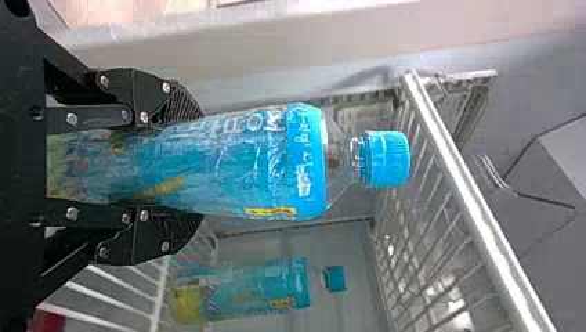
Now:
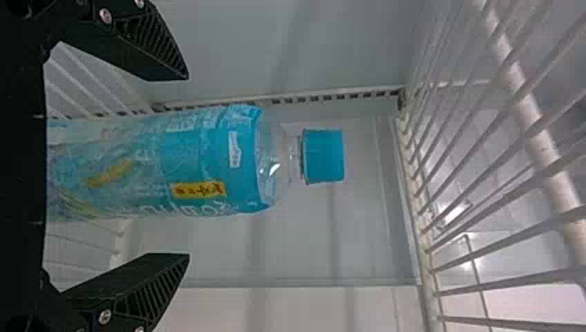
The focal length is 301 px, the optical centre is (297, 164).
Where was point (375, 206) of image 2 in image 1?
[363, 292]
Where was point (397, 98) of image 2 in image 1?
[369, 222]
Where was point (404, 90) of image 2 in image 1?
[373, 218]
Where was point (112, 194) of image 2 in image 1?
[240, 307]
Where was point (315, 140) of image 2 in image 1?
[331, 273]
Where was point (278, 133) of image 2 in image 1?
[313, 269]
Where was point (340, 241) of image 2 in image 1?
[344, 317]
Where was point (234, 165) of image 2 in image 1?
[298, 290]
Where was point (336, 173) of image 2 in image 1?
[342, 288]
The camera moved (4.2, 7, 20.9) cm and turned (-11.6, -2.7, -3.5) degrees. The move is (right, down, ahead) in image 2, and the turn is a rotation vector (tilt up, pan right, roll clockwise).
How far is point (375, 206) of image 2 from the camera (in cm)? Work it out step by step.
Same point in image 1: (363, 292)
Lens distortion: small
With the camera's turn undone = (363, 292) rotated by (11.6, 2.7, 3.5) degrees = (368, 230)
Shift in y = 230 - 206 = 24 px
Pixels from centre = 230 - 164 = 66 px
Depth = (focal length × move down - pixels from centre × move ahead) / shift = (301 × 7 - 66 × 20.9) / 24 = (2107 - 1379.4) / 24 = 727.6 / 24 = 30.3 cm
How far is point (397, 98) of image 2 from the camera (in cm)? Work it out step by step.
Same point in image 1: (369, 222)
Lens distortion: small
With the camera's turn undone = (369, 222) rotated by (11.6, 2.7, 3.5) degrees = (381, 165)
Shift in y = 165 - 98 = 67 px
Pixels from centre = 165 - 164 = 1 px
Depth = (focal length × move down - pixels from centre × move ahead) / shift = (301 × 7 - 1 × 20.9) / 67 = (2107 - 20.9) / 67 = 2086.1 / 67 = 31.1 cm
